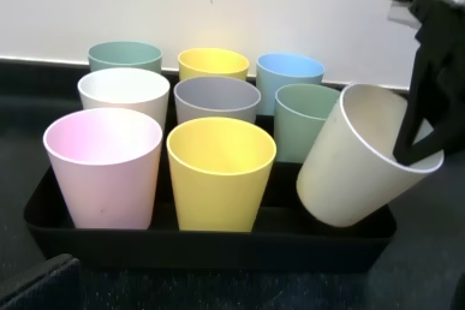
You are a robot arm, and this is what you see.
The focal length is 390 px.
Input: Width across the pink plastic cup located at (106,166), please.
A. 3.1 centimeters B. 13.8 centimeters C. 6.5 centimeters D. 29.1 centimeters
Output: C
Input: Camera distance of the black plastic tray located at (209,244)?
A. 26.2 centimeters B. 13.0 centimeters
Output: A
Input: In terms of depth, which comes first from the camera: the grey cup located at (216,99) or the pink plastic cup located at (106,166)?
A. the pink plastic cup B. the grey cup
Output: A
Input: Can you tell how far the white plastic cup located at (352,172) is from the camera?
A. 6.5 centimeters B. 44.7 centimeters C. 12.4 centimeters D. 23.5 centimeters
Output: D
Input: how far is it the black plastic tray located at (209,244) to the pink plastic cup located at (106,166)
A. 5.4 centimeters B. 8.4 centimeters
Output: B
